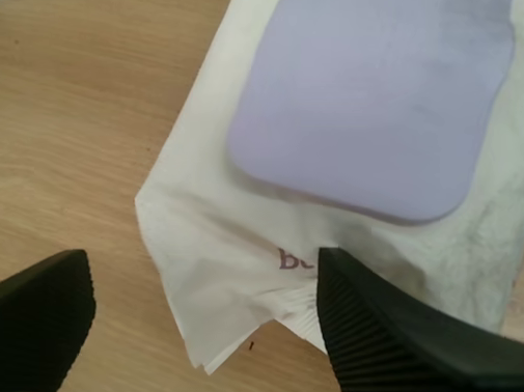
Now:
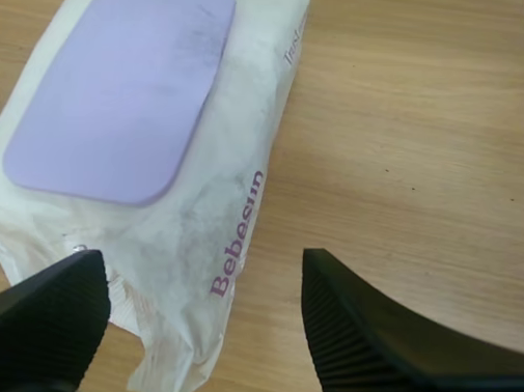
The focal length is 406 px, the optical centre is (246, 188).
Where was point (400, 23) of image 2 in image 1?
out of view
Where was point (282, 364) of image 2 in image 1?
hidden
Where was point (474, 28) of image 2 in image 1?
out of view
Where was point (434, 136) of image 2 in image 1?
out of view
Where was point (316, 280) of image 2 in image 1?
on the gripper
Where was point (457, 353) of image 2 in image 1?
on the gripper
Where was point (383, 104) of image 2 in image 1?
out of view
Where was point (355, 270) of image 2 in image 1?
out of view
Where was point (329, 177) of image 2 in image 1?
out of view
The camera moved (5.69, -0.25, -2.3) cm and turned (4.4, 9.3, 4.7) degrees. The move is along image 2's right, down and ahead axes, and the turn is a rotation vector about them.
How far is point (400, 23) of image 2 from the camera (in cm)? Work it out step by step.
Match in image 1: out of view, so can't triangulate
Depth by eye ≈ 26.3 cm
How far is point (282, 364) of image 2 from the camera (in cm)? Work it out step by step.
Match in image 1: hidden, so can't triangulate
Depth by eye ≈ 18.7 cm
